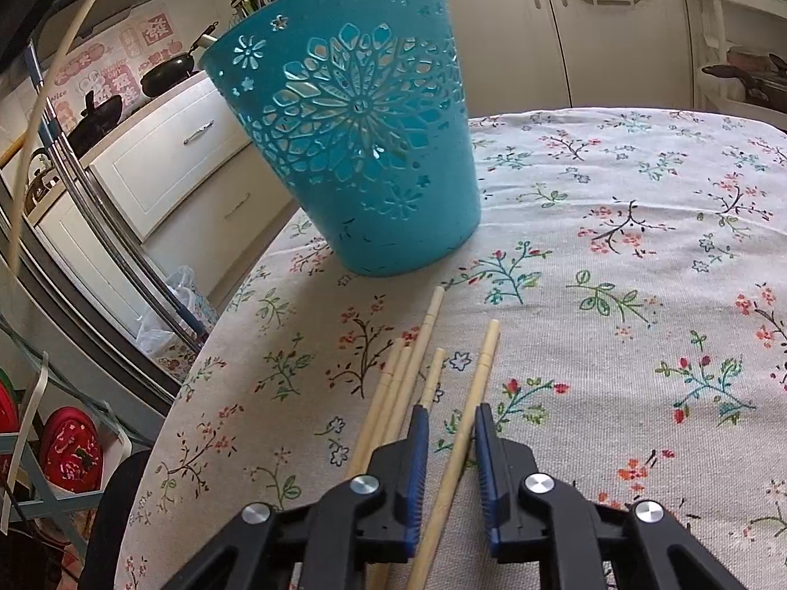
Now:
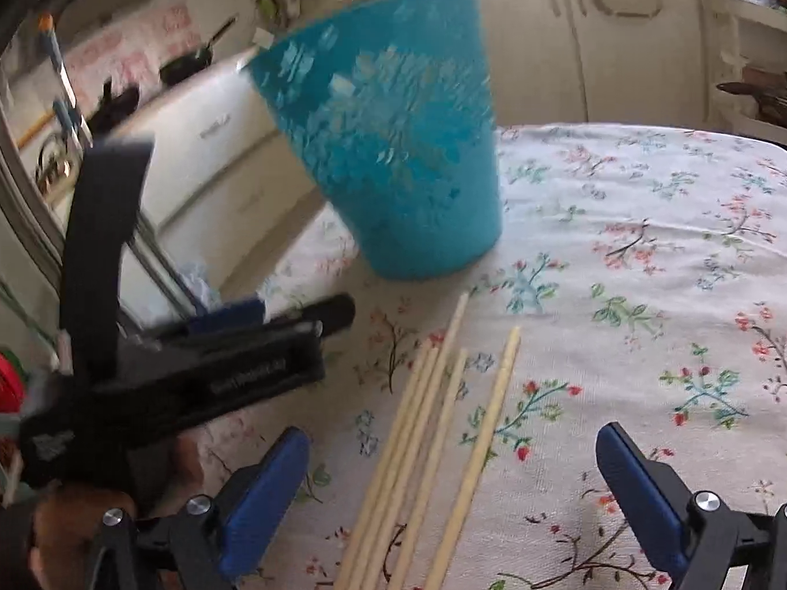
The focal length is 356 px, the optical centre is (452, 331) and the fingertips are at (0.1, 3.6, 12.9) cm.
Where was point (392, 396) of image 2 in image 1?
[363, 400]
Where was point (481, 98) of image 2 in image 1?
[447, 79]
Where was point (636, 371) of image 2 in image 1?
[629, 364]
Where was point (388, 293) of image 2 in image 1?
[361, 291]
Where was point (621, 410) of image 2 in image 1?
[613, 408]
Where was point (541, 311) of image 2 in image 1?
[523, 302]
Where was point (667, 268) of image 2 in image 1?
[658, 251]
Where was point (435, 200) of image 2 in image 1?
[404, 190]
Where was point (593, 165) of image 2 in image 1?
[576, 149]
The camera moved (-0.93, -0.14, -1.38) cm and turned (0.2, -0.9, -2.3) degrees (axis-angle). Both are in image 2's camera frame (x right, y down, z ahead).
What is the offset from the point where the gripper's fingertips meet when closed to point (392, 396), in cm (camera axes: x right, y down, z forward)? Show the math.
In image 1: (363, 400)
Lens distortion: small
Without the rotation = (363, 400) rotated by (-0.2, 0.9, 2.3) degrees = (366, 398)
Parallax in x = 366 - 392 = -26 px
Pixels from centre = 366 - 452 = -86 px
Depth = (focal length · move right - pixels from centre · move ahead) / parallax = (356 · (-0.93) - (-86) · (-1.38)) / (-26) = (-331.08 - 118.68) / (-26) = -449.76 / (-26) = 17.3 cm
Right of the camera = (x - centre x) · depth / focal length = (392 - 452) · 17.3 / 356 = -2.9 cm
Down from the camera = (y - centre y) · depth / focal length = (396 - 331) · 17.3 / 356 = 3.2 cm
Offset = (right, down, depth) - fingertips = (-2.9, 3.2, 17.3) - (0.1, 3.6, 12.9) = (-3.0, -0.4, 4.4) cm
Between the fingers? no
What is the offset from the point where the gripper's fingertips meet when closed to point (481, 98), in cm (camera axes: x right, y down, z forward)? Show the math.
In image 1: (447, 79)
Lens distortion: too large to triangulate
Depth by eye ≈ 15.0 cm
Right of the camera ≈ 1.4 cm
Down from the camera ≈ -11.6 cm
Offset = (right, down, depth) - fingertips = (1.4, -11.6, 15.0) - (0.1, 3.6, 12.9) = (1.3, -15.2, 2.1) cm
Between the fingers? no
